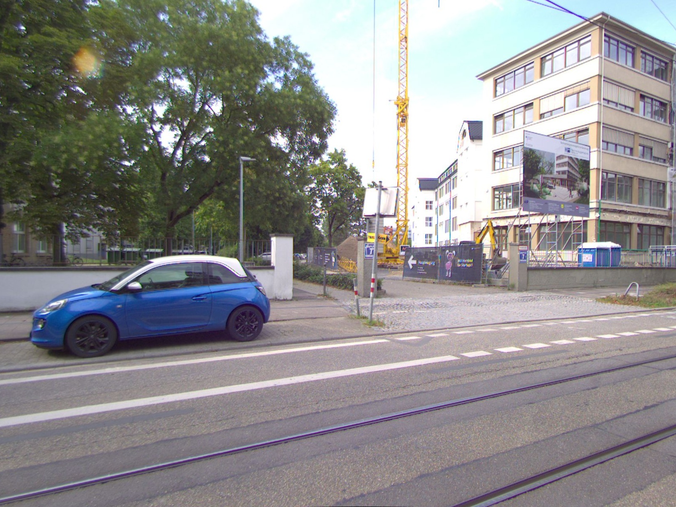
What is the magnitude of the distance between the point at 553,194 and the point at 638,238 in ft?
86.0

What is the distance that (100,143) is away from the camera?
1544cm

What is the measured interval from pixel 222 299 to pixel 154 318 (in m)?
1.08

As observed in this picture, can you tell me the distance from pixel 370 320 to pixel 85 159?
12304mm

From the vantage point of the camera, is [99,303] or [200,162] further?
[200,162]

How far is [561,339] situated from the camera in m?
7.22

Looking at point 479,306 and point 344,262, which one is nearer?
point 479,306

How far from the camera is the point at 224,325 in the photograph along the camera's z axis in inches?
294

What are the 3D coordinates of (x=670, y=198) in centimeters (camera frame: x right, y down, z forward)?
(3260, -517, 3884)

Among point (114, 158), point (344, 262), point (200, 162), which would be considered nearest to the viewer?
point (114, 158)

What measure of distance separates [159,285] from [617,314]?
11.2 m

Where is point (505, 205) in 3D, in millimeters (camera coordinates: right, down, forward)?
(17789, -4914, 42976)

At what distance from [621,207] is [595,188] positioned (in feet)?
14.6

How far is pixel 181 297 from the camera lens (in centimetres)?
703

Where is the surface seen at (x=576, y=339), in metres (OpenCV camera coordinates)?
(4.27, 1.48, 7.16)

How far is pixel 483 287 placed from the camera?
17067mm

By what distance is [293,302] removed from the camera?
38.1ft

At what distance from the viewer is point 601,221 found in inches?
1393

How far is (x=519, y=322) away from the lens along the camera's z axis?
9.48m

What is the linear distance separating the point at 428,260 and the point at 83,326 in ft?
62.1

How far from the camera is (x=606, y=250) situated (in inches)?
872

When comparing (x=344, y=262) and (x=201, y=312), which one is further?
(x=344, y=262)

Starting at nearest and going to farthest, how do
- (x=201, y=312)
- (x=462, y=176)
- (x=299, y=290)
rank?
(x=201, y=312), (x=299, y=290), (x=462, y=176)
